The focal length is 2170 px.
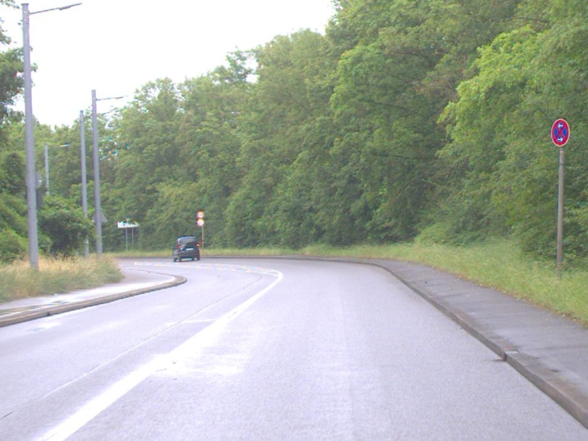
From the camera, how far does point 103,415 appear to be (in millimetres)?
17366

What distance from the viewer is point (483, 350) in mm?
24722

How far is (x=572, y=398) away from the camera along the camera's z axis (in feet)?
57.5

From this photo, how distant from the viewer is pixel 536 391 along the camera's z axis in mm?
18648

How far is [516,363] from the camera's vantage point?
22191 millimetres

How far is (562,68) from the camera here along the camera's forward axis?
52311mm
